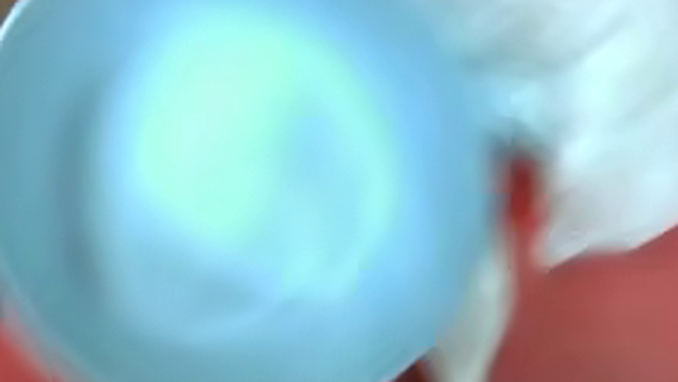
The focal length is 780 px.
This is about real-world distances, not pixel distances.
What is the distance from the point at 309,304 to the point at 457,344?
47 mm

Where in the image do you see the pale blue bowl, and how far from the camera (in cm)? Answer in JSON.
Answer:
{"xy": [220, 158], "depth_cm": 22.0}

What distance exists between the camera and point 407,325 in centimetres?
20.4

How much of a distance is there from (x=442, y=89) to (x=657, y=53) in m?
0.064

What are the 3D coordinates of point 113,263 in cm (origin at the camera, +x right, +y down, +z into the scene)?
(-6.2, 2.0, 21.3)

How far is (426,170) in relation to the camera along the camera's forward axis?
0.213 meters

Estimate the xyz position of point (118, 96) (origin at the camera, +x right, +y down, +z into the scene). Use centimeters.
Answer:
(-5.8, -2.4, 20.7)

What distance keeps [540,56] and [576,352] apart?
0.336 ft

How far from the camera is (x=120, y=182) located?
0.213 m

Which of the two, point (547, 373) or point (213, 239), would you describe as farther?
point (547, 373)

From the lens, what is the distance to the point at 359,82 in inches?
8.38

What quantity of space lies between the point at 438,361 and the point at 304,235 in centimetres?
5.7

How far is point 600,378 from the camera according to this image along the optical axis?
0.259m

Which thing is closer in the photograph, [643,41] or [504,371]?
[643,41]

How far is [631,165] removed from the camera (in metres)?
0.224

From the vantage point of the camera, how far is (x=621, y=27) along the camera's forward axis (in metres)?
0.214

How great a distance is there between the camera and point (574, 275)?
0.841 ft

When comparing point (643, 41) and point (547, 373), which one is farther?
point (547, 373)
